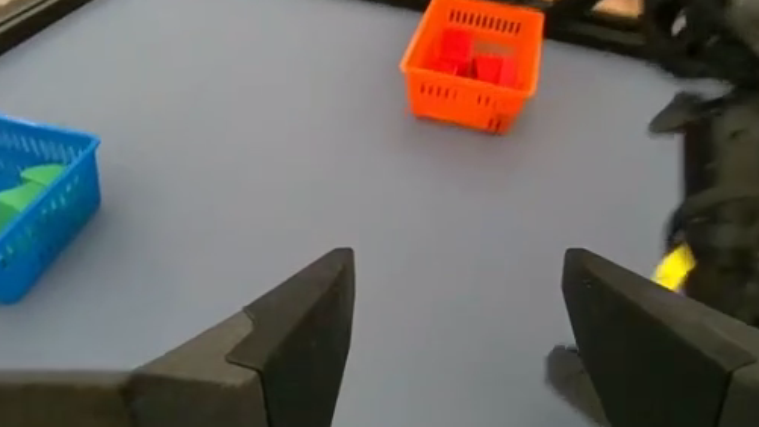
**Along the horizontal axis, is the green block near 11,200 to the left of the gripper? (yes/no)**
Yes

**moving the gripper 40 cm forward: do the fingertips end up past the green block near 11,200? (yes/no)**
Yes

